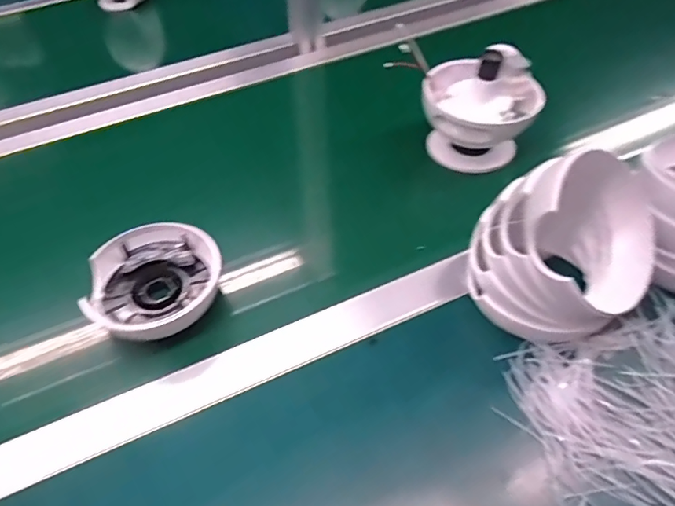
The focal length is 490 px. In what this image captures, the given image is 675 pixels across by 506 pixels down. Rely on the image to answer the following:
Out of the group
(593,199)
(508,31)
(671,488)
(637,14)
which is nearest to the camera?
(671,488)

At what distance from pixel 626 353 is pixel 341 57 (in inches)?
22.46

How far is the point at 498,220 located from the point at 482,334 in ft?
0.31

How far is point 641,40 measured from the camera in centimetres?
88.0

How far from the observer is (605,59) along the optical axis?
92.1cm

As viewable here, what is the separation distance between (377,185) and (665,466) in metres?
0.69

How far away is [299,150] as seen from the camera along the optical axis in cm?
92.4

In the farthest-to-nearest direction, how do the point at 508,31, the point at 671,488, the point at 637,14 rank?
the point at 508,31 → the point at 637,14 → the point at 671,488

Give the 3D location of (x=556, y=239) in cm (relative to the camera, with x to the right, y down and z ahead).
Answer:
(19.6, -1.2, 46.4)

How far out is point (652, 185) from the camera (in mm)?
409

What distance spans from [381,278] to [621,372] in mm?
675

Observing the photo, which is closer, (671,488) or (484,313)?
(671,488)

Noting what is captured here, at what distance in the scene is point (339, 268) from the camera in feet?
3.45

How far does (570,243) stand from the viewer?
45.3 centimetres

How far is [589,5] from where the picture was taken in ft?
2.92

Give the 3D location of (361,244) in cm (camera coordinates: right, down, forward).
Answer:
(4.8, -1.7, 103.1)

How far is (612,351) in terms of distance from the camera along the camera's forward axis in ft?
1.32

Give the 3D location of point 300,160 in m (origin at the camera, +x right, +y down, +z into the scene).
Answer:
(-0.072, -0.176, 0.937)

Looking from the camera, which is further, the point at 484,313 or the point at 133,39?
the point at 133,39

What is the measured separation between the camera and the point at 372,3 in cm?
202.1

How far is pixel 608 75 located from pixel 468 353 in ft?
2.51

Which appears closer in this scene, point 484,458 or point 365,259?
point 484,458

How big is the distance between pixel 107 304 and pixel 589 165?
41.8cm
